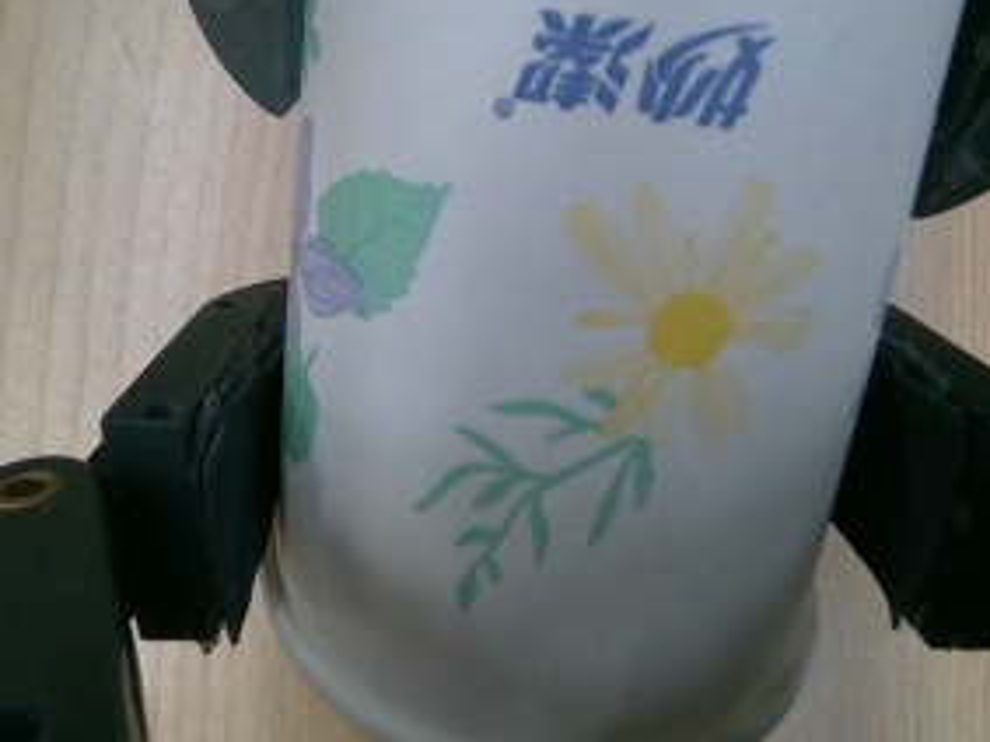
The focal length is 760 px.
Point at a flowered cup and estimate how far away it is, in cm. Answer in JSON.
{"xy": [624, 85], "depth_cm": 4.2}
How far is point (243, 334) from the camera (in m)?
0.072
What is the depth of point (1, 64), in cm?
14.1
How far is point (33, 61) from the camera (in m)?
0.142
